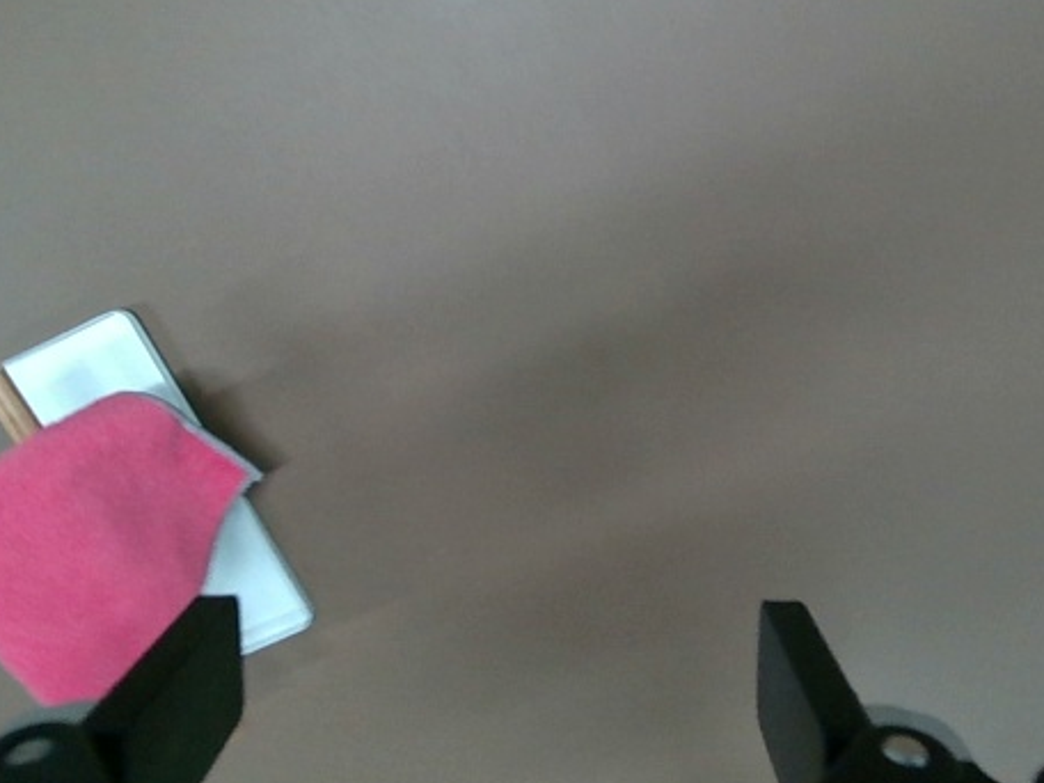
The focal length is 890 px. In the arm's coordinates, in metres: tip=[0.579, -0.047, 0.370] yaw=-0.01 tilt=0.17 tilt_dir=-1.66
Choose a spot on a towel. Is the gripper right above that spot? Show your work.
Towel: at (67, 552)
Where the gripper would land: (551, 221)
Gap right in the picture ≈ -0.250 m
Gap up in the picture ≈ -0.145 m
Picture right, in the arm's axes = (cos(yaw), sin(yaw)) = (cos(-0.01), sin(-0.01)) = (1.000, -0.010)
Picture up, in the arm's axes = (-sin(yaw), cos(yaw)) = (0.010, 1.000)
Move = gap right × picture right + gap up × picture up = -0.250 × (1.000, -0.010) + (-0.145) × (0.010, 1.000) = (-0.251, -0.142) m
Goal = tip + move = (0.579, -0.047) + (-0.251, -0.142) = (0.328, -0.189) m
Length of the move = √((-0.251)² + (-0.142)²) = 0.288 m
Lined up (within 0.02 m)? 0.288 ≥ 0.02, so no
